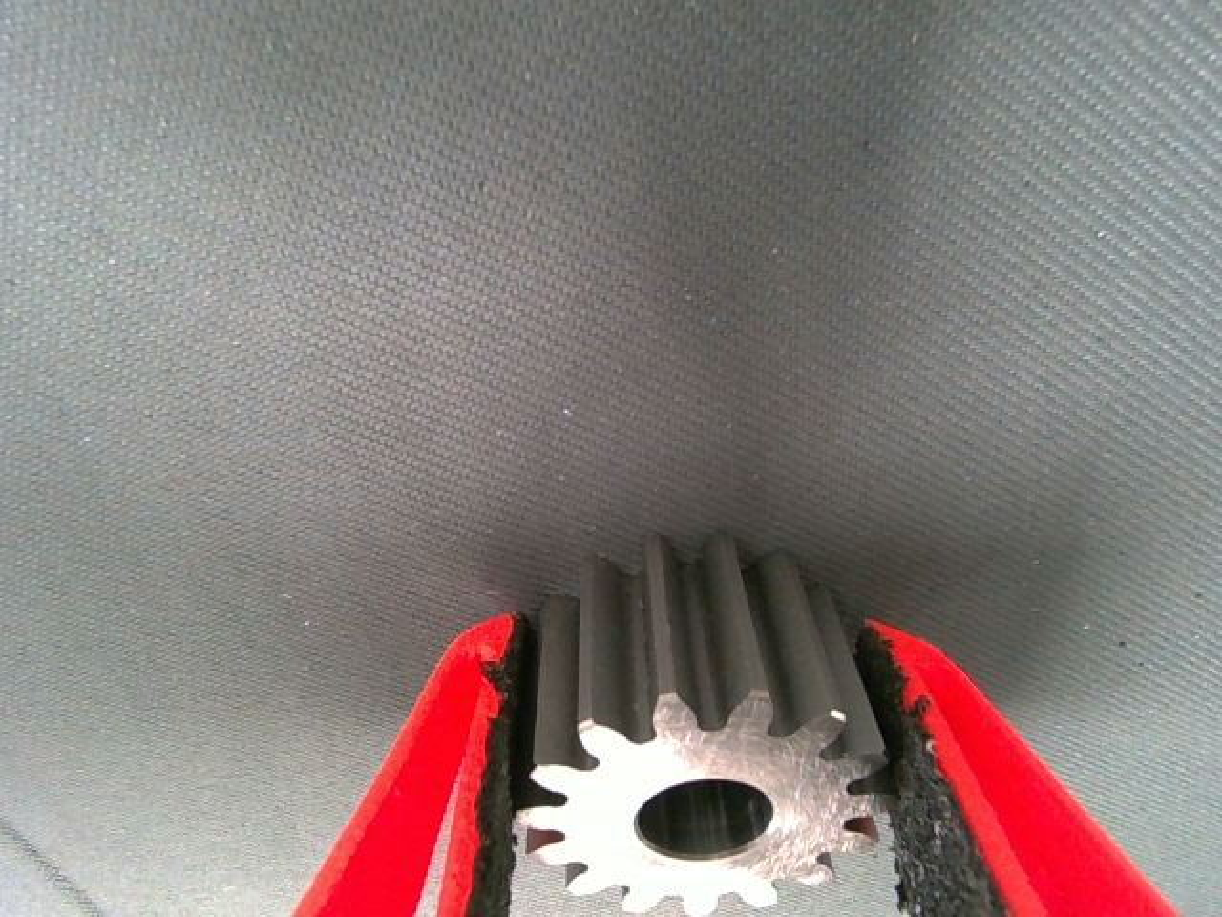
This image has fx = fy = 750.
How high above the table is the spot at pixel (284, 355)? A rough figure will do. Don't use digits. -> zero centimetres
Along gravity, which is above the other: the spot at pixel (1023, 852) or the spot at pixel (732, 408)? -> the spot at pixel (1023, 852)
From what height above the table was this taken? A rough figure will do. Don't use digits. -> seven centimetres
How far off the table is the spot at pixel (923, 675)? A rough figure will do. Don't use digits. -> two centimetres
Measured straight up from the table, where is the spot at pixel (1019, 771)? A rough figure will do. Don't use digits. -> three centimetres
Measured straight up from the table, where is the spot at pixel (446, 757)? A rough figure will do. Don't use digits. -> three centimetres
